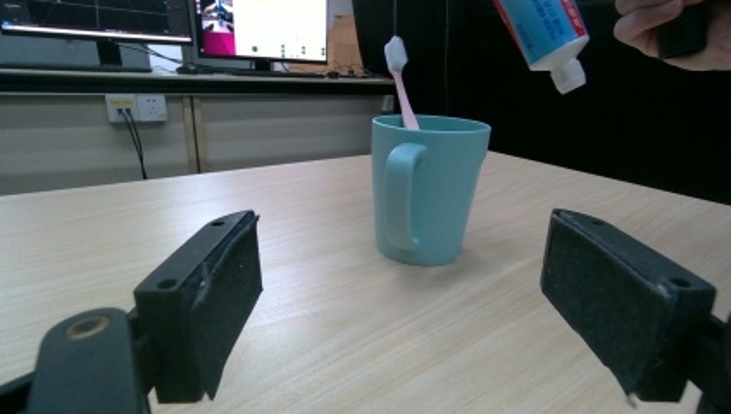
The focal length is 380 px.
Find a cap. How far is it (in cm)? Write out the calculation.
Pixel: (568, 75)
Opposite edges: (562, 63), (574, 88)
Size in pixels = √((574 - 562)² + (88 - 63)²) = 28 px
True size ≈ 1.8 cm
Distance = focal length · true size / size in pixels = 380 · 1.8 / 28 = 24.4 cm
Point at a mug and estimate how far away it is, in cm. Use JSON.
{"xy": [428, 159], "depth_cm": 24.1}
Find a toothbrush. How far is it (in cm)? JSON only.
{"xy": [397, 59], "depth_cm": 31.1}
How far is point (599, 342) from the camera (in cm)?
7.9
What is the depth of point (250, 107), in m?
1.447
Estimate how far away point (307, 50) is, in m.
1.759
